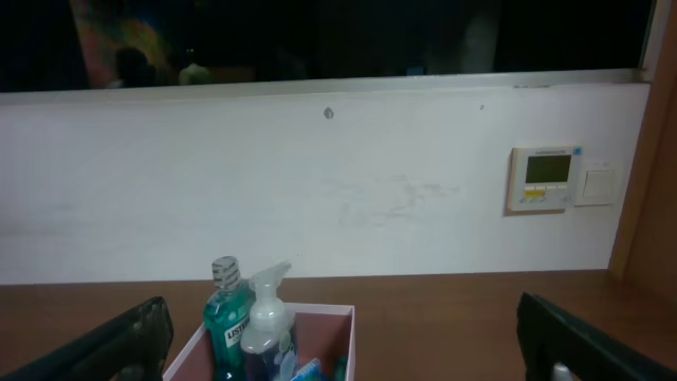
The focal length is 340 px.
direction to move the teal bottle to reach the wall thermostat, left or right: right
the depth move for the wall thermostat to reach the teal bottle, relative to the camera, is closer
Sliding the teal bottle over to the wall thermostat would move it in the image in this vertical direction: up.
